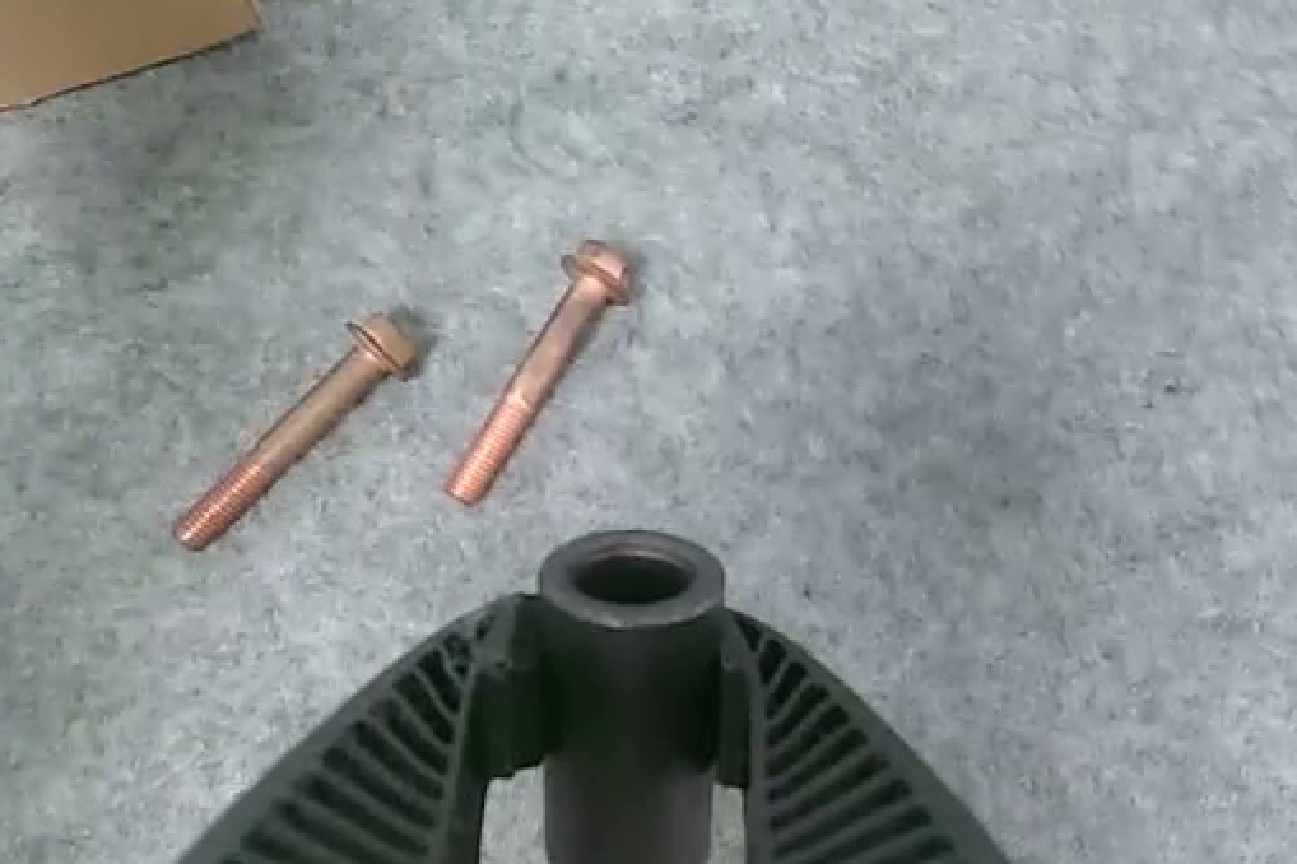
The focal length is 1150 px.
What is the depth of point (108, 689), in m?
0.28
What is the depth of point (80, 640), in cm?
28.2
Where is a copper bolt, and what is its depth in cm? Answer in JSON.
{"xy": [602, 276], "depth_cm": 29.4}
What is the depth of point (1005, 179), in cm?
32.0
